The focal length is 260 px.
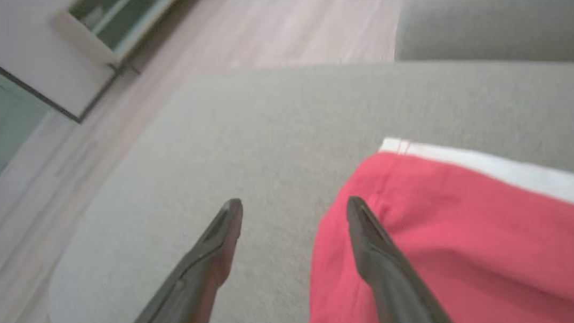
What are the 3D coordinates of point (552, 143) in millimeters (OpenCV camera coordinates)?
(178, -13, 169)

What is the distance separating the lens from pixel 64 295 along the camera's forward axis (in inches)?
14.06

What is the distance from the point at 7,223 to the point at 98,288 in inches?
81.53

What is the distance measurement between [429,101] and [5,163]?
10.724 ft

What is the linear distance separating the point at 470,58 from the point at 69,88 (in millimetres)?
2210

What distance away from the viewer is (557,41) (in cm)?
30.4

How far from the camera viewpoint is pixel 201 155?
1.136ft

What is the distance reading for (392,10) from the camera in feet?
3.092

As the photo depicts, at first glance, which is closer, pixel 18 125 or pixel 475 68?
pixel 475 68

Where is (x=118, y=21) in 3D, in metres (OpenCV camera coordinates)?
(-1.064, -0.886, 1.718)

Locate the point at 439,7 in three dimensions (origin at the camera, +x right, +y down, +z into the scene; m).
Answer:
(0.212, -0.214, 0.375)

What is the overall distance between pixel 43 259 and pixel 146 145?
124.0 cm

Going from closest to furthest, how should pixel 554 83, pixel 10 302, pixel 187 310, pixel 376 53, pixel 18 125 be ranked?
pixel 187 310
pixel 554 83
pixel 376 53
pixel 10 302
pixel 18 125

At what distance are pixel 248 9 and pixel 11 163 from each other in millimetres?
2442

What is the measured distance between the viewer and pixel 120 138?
1.423m

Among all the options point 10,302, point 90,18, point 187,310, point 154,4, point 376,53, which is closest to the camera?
point 187,310

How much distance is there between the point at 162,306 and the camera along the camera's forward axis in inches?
2.35

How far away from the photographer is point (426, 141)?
0.210 metres

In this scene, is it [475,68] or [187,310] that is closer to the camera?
[187,310]

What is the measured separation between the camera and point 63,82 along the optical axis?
1724 mm

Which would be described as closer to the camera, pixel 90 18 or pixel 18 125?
pixel 90 18

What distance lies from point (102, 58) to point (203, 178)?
1.943 m

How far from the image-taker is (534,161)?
6.52 inches
